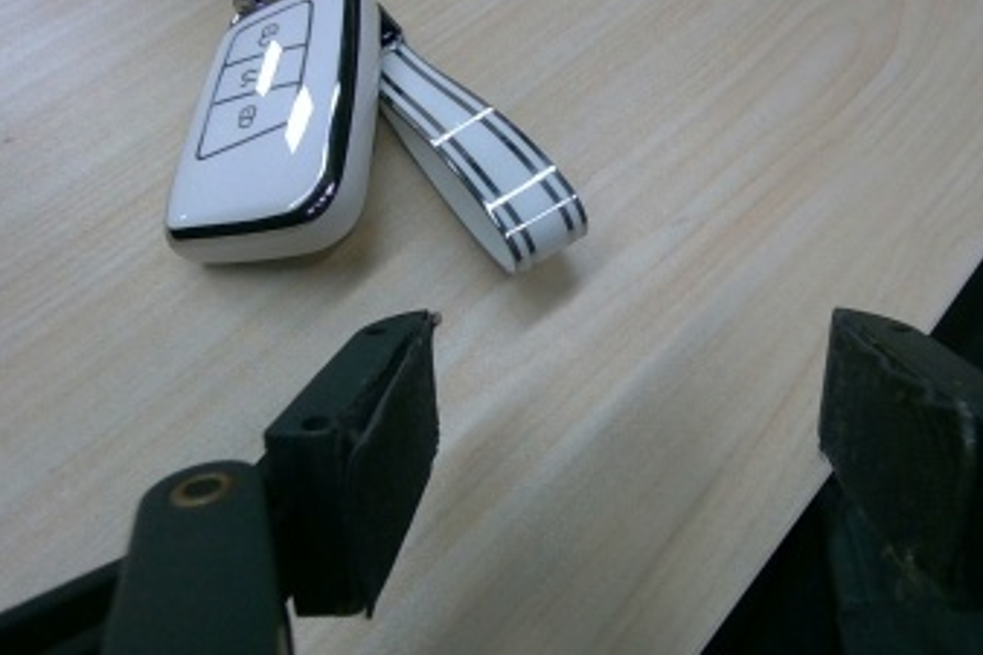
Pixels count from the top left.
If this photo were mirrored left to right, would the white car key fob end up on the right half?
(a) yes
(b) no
a
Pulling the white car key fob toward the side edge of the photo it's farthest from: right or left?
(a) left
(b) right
b
